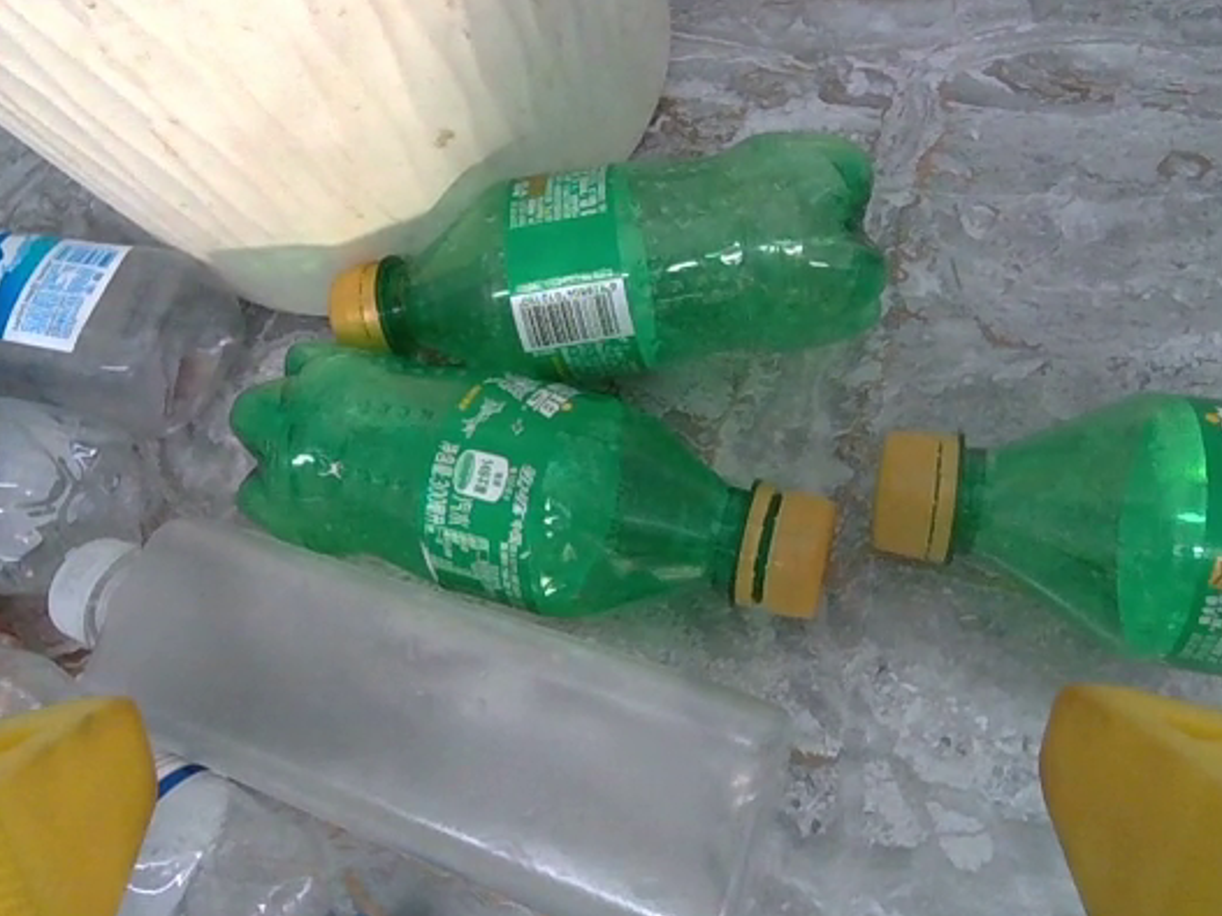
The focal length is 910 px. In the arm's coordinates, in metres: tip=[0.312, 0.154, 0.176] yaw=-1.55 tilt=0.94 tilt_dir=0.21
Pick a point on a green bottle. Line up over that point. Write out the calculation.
Green bottle: at (1167, 515)
Spot straight below the gripper: (728, 797)
Error right in the picture ≈ 0.093 m
Error up in the picture ≈ 0.049 m
Picture right, in the arm's axes = (cos(yaw), sin(yaw)) = (cos(-1.55), sin(-1.55)) = (0.021, -1.000)
Picture up, in the arm's axes = (-sin(yaw), cos(yaw)) = (1.000, 0.021)
Move = error right × picture right + error up × picture up = 0.093 × (0.021, -1.000) + 0.049 × (1.000, 0.021) = (0.051, -0.092) m
Target = tip + move = (0.312, 0.154) + (0.051, -0.092) = (0.363, 0.062) m
Distance to move = √(0.051² + (-0.092)²) = 0.105 m
Lined up before moving (within 0.02 m)? 0.105 ≥ 0.02, so no
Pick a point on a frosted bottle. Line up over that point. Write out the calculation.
Frosted bottle: at (590, 782)
Spot straight below the gripper: (728, 797)
Error right in the picture ≈ -0.029 m
Error up in the picture ≈ 0.004 m
Picture right, in the arm's axes = (cos(yaw), sin(yaw)) = (cos(-1.55), sin(-1.55)) = (0.021, -1.000)
Picture up, in the arm's axes = (-sin(yaw), cos(yaw)) = (1.000, 0.021)
Move = error right × picture right + error up × picture up = -0.029 × (0.021, -1.000) + 0.004 × (1.000, 0.021) = (0.003, 0.029) m
Target = tip + move = (0.312, 0.154) + (0.003, 0.029) = (0.315, 0.183) m
Distance to move = √(0.003² + 0.029²) = 0.029 m
Lined up before moving (within 0.02 m)? 0.029 ≥ 0.02, so no
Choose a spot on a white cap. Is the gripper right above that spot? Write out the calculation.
White cap: at (89, 562)
Spot straight below the gripper: (728, 797)
Error right in the picture ≈ -0.176 m
Error up in the picture ≈ 0.066 m
Picture right, in the arm's axes = (cos(yaw), sin(yaw)) = (cos(-1.55), sin(-1.55)) = (0.021, -1.000)
Picture up, in the arm's axes = (-sin(yaw), cos(yaw)) = (1.000, 0.021)
Move = error right × picture right + error up × picture up = -0.176 × (0.021, -1.000) + 0.066 × (1.000, 0.021) = (0.062, 0.177) m
Target = tip + move = (0.312, 0.154) + (0.062, 0.177) = (0.374, 0.331) m
Distance to move = √(0.062² + 0.177²) = 0.188 m
Lined up (within 0.02 m)? 0.188 ≥ 0.02, so no
